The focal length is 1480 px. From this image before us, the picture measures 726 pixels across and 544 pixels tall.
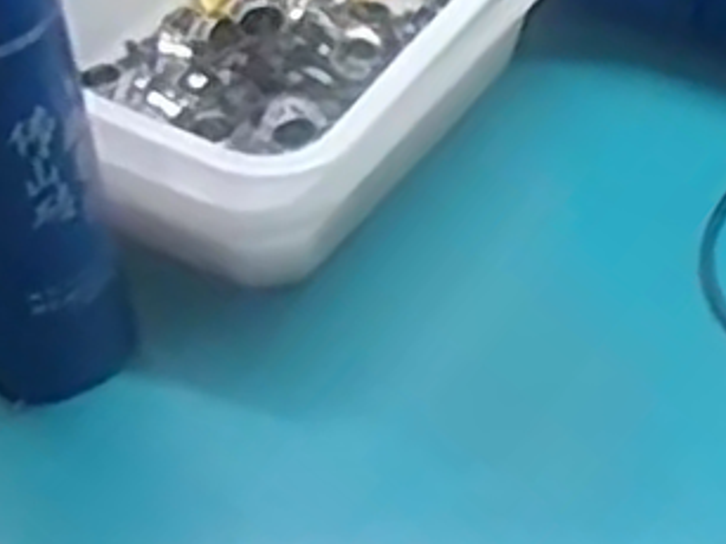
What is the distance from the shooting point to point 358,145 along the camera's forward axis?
56.6cm

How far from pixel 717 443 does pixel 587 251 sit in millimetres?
102

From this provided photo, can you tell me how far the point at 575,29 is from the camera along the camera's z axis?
69.9cm

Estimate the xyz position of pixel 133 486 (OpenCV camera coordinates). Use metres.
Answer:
(-0.104, 0.097, 0.675)

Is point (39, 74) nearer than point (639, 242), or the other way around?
point (39, 74)

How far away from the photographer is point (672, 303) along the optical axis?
669 mm

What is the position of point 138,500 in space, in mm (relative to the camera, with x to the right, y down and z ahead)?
(-103, 104, 682)

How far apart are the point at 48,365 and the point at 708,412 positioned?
0.947ft

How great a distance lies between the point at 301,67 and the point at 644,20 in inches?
6.59

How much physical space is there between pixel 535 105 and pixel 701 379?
14.9 centimetres

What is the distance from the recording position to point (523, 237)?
0.67 m

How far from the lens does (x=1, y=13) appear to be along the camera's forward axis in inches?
18.54

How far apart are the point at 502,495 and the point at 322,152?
20.6 cm

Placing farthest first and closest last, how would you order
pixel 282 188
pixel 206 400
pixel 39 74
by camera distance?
pixel 206 400 > pixel 282 188 > pixel 39 74

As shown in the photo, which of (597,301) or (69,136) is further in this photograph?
(597,301)

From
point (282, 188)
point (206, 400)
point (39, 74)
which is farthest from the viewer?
point (206, 400)

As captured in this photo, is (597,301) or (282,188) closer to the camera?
(282,188)

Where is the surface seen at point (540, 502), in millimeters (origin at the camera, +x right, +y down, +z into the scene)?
(81, 105, 683)

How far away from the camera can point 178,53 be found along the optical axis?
2.157 ft

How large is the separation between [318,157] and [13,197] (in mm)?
117

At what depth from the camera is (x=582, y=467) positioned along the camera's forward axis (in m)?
0.67

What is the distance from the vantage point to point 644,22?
2.269 feet

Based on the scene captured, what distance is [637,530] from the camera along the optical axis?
671 millimetres
